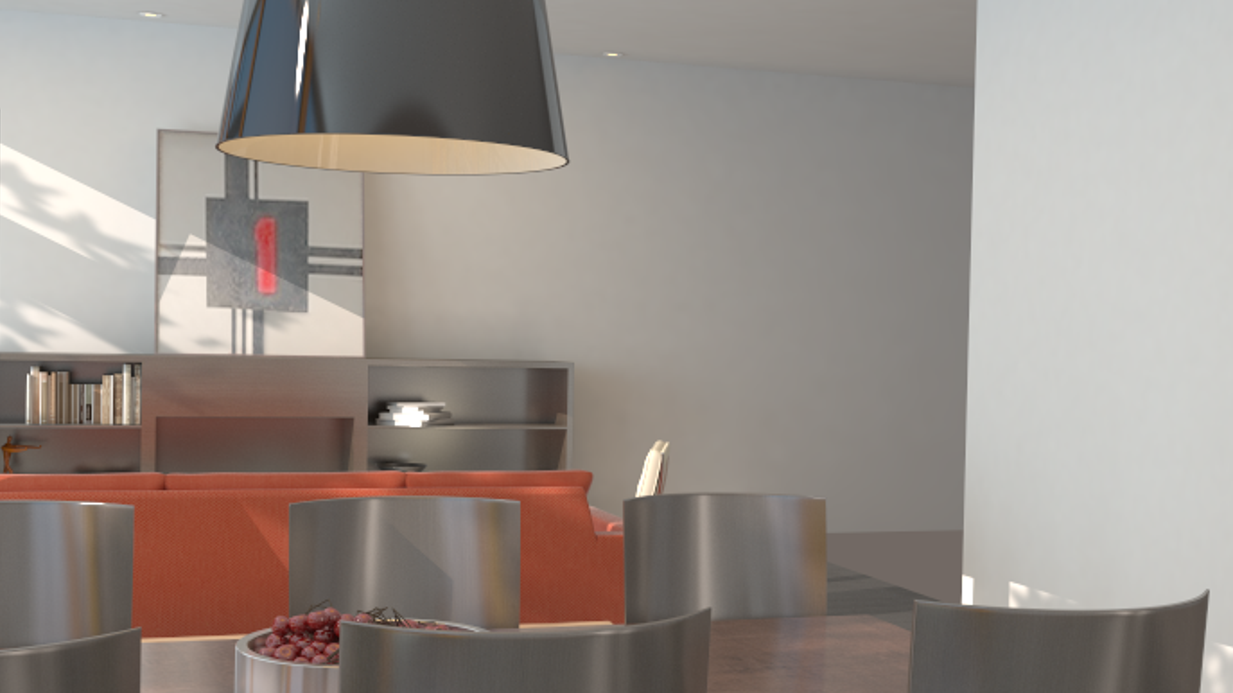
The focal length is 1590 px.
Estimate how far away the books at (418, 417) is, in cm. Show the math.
Opposite edges: (378, 418), (449, 418)
Real span ≈ 43.1 cm
Span in the image = 449 - 378 = 71 px
Distance from the camera = focal length * real span / span in the image = 1590 * 43.1 / 71 = 965.2 cm
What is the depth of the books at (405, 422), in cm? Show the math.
Opposite edges: (374, 420), (451, 421)
Real span ≈ 46.3 cm
Span in the image = sqrt((451 - 374)^2 + (421 - 420)^2) = 77 px
Distance from the camera = focal length * real span / span in the image = 1590 * 46.3 / 77 = 956.1 cm
